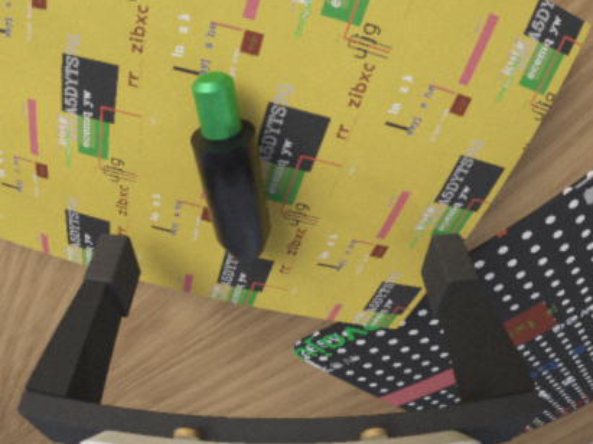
Tell me the distance between the camera and the plug seen at 230,169.

about 9.2 centimetres

What is the depth value of point 354,107?

about 9.8 centimetres

What distance is there between the plug seen at 230,169 and point 5,264?

about 13.8 centimetres

Is the gap between the camera and point 5,264 smaller than 6.7 centimetres? True or false?

false

Seen from the camera, which is farther off, point 238,361 or point 69,133?

point 238,361

